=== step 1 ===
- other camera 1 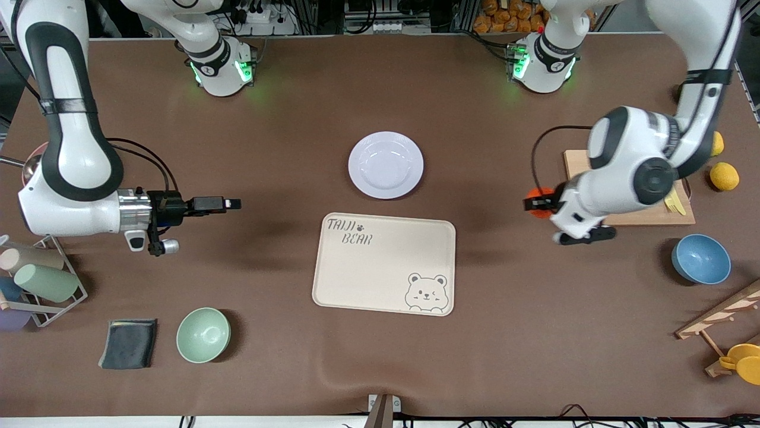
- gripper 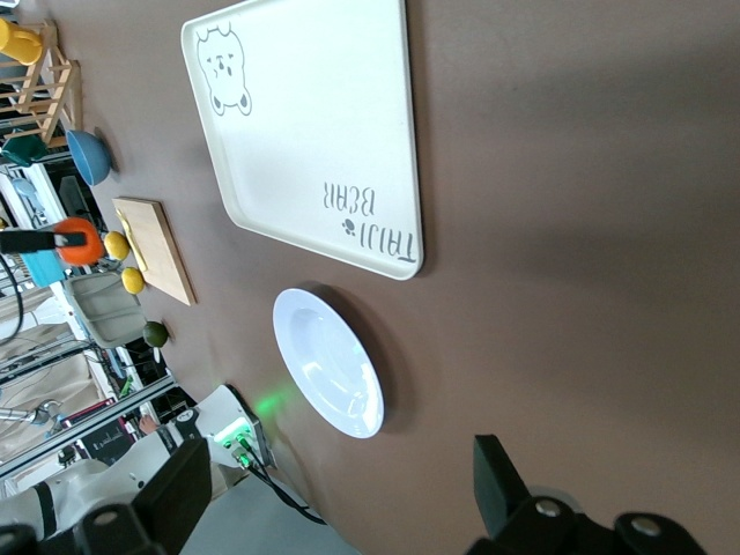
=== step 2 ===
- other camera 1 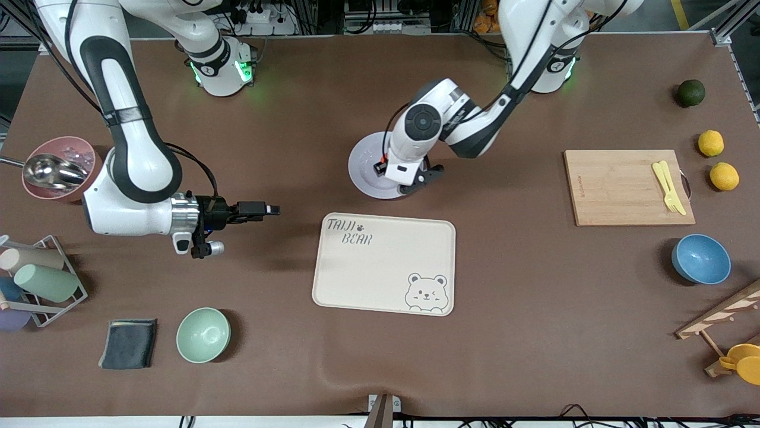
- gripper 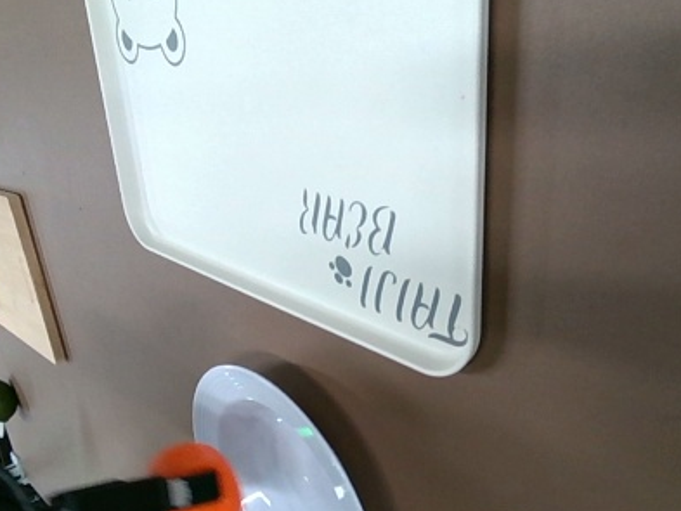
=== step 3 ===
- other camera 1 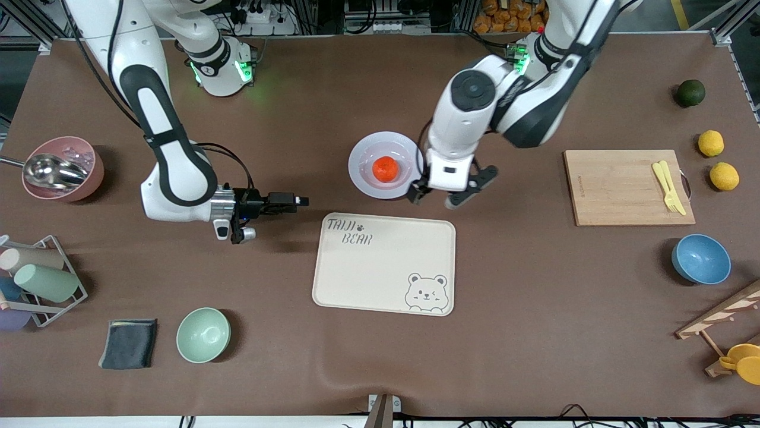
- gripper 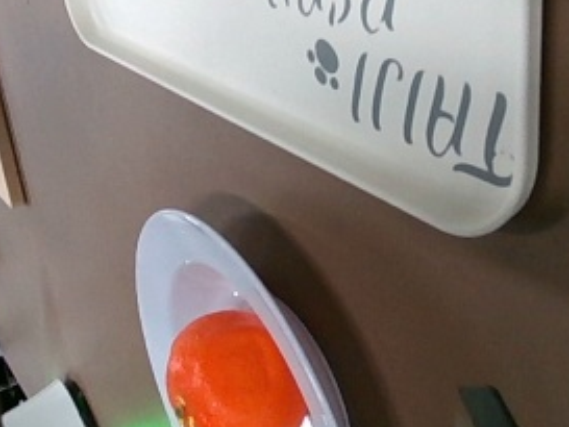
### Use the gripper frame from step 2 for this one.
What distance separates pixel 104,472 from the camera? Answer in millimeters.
The camera is 964 mm from pixel 104,472.

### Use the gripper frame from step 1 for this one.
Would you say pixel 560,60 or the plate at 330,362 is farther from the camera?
The plate at 330,362 is farther.

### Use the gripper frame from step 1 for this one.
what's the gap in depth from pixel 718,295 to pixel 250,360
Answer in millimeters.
I'd say 647 mm.

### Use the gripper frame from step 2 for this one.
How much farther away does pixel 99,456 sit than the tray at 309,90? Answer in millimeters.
Roughly 568 mm.

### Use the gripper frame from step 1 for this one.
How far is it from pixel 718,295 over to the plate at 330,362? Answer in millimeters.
My estimate is 460 mm.

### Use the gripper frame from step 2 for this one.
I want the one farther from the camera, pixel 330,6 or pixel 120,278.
Pixel 120,278 lies farther out.

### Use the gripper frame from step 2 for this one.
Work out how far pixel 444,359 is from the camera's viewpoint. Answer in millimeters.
Depth: 361 mm.

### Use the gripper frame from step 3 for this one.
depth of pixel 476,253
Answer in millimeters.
The depth is 274 mm.

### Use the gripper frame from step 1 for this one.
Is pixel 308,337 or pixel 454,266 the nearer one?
That would be pixel 454,266.

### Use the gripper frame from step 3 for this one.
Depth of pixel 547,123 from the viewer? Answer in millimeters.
It's 228 mm away.

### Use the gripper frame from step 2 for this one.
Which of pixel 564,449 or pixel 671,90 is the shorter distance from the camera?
Pixel 671,90.

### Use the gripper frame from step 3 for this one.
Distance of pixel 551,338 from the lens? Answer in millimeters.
Maybe 258 mm.

